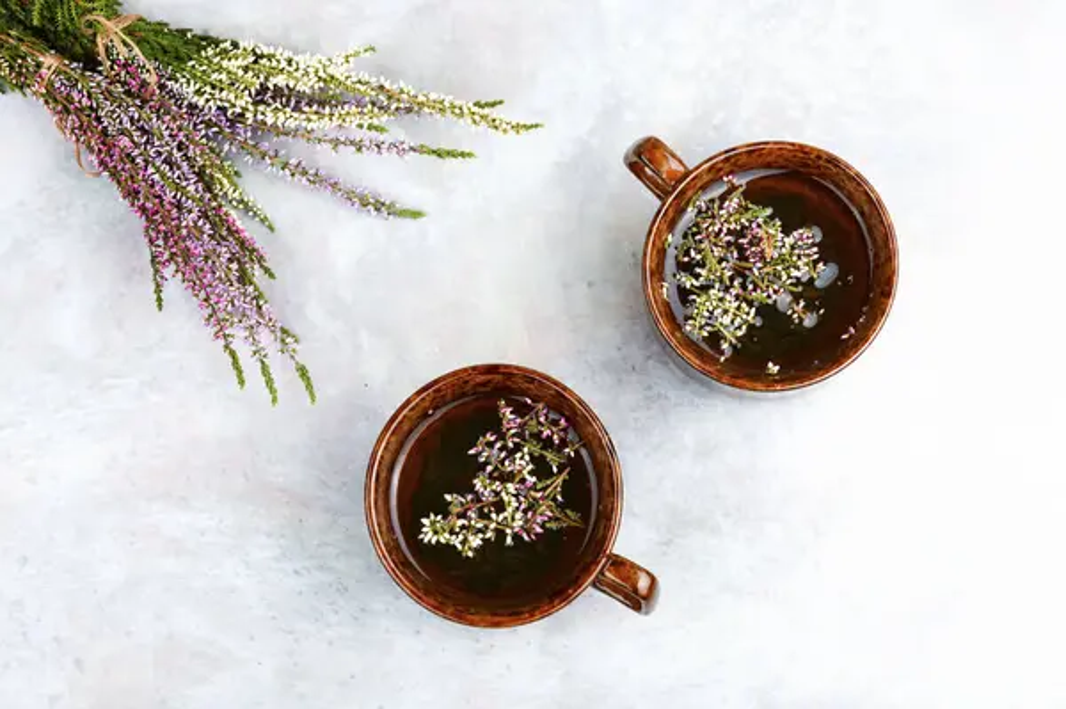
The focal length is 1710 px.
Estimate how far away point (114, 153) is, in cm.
58.5
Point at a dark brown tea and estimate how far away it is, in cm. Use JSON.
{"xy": [455, 475], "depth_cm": 59.8}
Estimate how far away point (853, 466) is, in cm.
61.9
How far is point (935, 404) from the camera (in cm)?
62.0
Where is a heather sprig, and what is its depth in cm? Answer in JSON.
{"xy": [317, 91], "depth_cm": 60.2}
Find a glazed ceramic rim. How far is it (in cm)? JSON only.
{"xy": [389, 530], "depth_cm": 59.0}
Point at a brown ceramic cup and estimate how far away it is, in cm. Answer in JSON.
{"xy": [576, 567], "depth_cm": 58.8}
